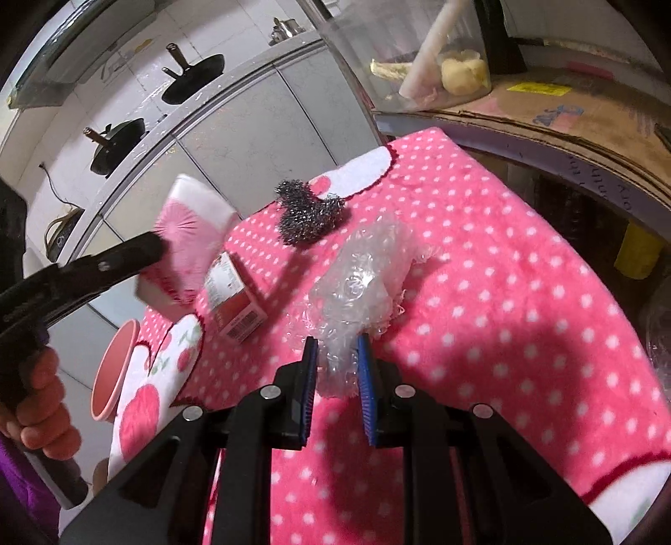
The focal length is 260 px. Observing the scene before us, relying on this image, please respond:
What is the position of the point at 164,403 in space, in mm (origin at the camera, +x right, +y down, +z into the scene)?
(-178, 132, 199)

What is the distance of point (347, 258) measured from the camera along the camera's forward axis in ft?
0.441

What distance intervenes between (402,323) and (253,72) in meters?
0.864

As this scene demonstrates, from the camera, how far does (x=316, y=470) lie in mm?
109

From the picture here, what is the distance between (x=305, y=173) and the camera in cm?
86.5

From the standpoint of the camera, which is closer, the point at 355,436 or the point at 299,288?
the point at 355,436

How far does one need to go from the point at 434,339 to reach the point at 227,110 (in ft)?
2.797

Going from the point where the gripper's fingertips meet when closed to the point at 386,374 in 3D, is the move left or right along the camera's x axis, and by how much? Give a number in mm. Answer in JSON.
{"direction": "right", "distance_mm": 18}

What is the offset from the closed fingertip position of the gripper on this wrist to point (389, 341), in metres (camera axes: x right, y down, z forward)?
(0.030, 0.001, 0.016)

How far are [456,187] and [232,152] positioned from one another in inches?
30.01

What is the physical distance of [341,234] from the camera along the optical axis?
0.233m

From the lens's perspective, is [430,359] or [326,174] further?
[326,174]

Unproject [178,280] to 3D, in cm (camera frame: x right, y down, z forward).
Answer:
(-9.5, 0.3, 13.6)

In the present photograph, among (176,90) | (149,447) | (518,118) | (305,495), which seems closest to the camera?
(149,447)

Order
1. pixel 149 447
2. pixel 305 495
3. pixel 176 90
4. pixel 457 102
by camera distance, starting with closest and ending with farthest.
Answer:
pixel 149 447 < pixel 305 495 < pixel 457 102 < pixel 176 90

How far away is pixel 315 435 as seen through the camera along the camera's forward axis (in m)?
0.125

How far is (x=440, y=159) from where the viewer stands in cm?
22.7

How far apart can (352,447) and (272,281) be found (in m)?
0.166

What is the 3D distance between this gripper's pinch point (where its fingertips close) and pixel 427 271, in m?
0.078

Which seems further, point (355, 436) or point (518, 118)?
point (518, 118)

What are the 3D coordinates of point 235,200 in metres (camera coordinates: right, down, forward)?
(-0.349, -0.261, 0.815)

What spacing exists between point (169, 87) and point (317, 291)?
1.085 m

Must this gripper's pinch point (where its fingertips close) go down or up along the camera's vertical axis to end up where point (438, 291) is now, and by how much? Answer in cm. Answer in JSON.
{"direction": "up", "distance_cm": 2.7}

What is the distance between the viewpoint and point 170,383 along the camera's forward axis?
0.214m

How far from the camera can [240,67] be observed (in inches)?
22.25

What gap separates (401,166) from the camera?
255mm

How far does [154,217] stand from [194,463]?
3.044ft
